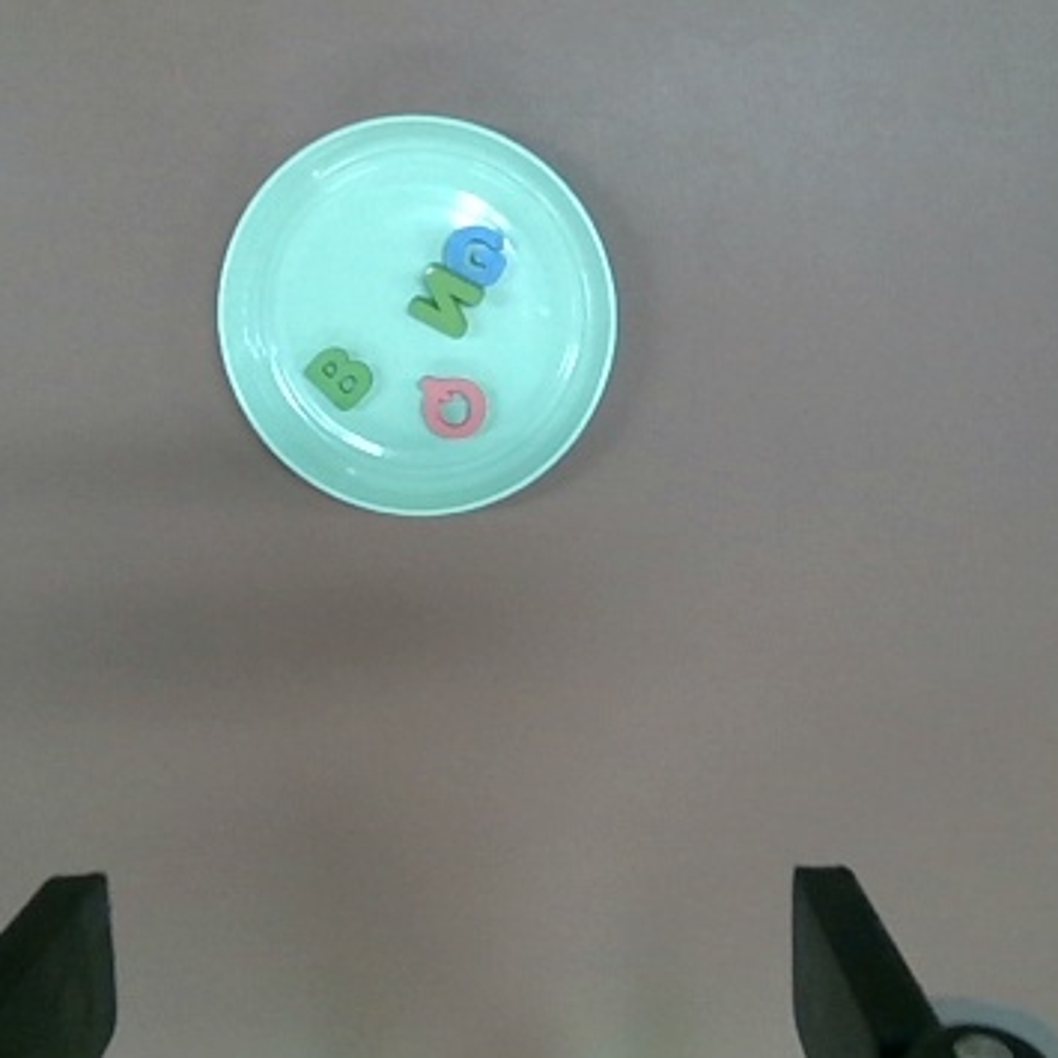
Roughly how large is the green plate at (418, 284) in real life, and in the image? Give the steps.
Actual size ≈ 19.8 cm
Opposite edges: (417, 117), (417, 514)
Apparent size = 514 - 117 = 397 px
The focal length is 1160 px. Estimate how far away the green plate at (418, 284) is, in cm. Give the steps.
Distance = focal length · actual size / apparent size = 1160 · 19.8 / 397 = 57.9 cm
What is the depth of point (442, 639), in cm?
63.2
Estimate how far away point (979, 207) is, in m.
0.583
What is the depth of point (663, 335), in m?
0.599
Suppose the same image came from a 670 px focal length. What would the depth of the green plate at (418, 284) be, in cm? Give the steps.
Distance = focal length · actual size / apparent size = 670 · 19.8 / 397 = 33.4 cm
